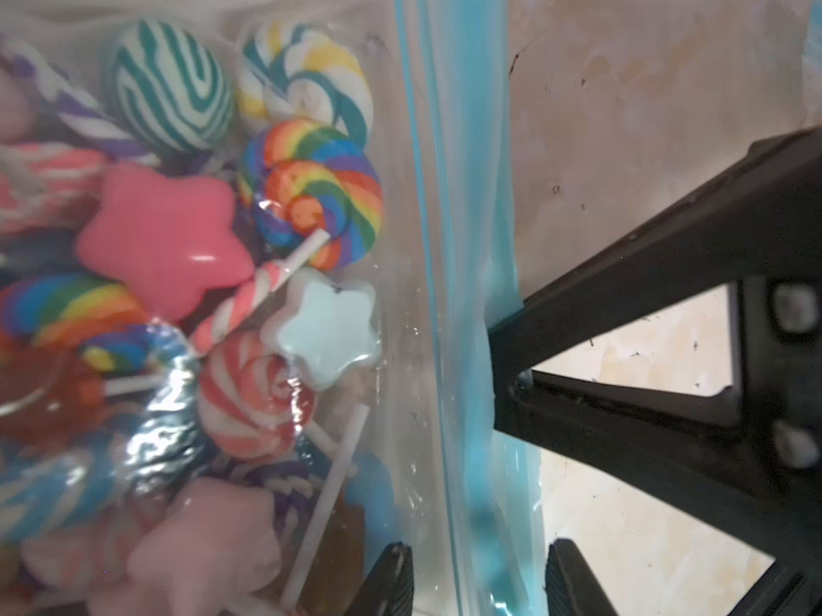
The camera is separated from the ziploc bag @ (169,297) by 2.7 inches.
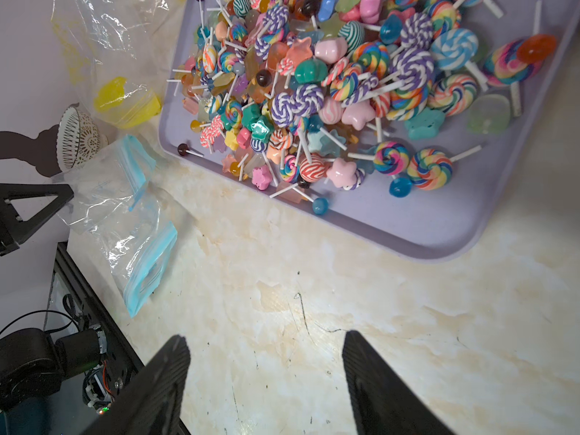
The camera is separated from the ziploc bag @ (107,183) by 14.4 inches.
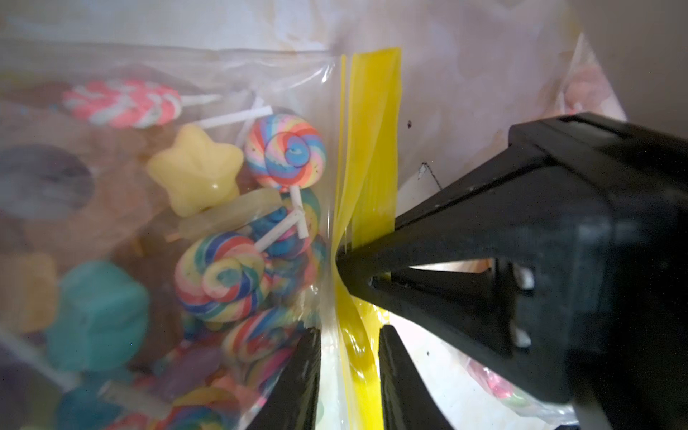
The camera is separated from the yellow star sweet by 2.6 inches.
